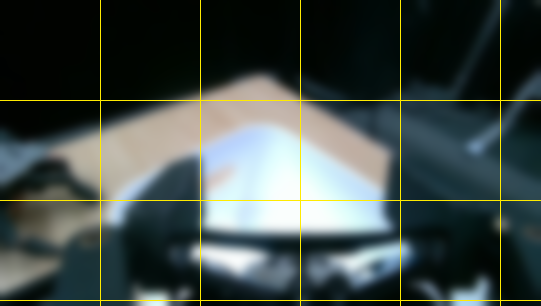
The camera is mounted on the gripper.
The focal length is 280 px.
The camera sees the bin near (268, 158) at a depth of 0.313 m.
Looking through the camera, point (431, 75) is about 1.952 m away.
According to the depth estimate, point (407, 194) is 0.088 m from the camera.
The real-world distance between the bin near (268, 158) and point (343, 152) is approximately 0.218 m.
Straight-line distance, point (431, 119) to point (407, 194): 1.863 m.
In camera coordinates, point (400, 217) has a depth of 0.094 m.
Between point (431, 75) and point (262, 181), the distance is 2.075 m.
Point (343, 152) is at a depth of 0.487 m.
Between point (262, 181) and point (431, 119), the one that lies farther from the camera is point (431, 119).
